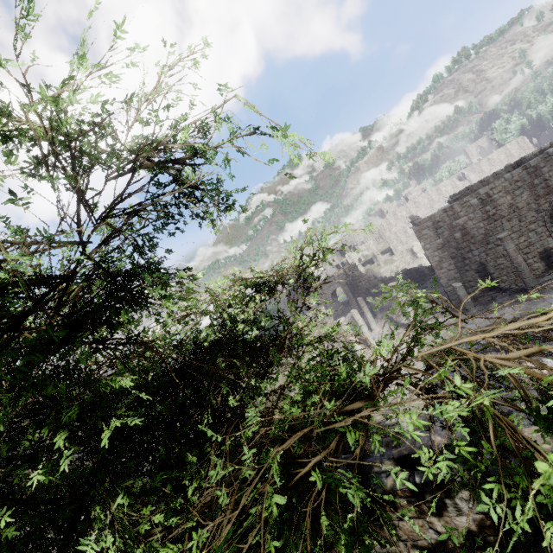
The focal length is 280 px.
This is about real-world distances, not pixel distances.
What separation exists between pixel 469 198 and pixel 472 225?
1.95 metres

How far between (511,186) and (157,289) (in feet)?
79.0

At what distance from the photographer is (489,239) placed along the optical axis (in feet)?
63.9

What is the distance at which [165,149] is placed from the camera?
6.66 ft

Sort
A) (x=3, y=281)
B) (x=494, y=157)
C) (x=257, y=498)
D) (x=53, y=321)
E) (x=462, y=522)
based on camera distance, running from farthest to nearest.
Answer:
(x=494, y=157), (x=462, y=522), (x=257, y=498), (x=53, y=321), (x=3, y=281)

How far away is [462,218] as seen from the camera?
19.7 meters

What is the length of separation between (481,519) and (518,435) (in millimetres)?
4684

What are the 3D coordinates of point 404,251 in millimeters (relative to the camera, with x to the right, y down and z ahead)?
(30396, -5834, 65500)

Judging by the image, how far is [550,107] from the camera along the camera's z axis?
198 feet

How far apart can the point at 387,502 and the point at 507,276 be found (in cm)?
2109

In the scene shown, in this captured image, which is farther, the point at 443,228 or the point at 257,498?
the point at 443,228

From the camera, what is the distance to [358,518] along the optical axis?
1672 mm

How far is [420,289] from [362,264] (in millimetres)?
51471

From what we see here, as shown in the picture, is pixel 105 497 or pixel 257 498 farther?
pixel 257 498

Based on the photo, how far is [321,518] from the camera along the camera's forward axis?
1.46 m

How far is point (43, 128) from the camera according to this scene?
61.5 inches

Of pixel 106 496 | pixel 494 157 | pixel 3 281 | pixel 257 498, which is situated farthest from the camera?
pixel 494 157

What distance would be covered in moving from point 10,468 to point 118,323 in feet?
4.40

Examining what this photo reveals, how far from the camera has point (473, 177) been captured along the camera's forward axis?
5728 cm

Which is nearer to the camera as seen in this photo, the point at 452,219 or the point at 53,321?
the point at 53,321

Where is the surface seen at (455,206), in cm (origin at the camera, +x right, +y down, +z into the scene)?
(1285, -498, 1981)

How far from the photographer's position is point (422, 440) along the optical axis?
10609 mm

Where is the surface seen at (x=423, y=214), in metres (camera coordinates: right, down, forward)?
(33.88, -14.21, 63.59)
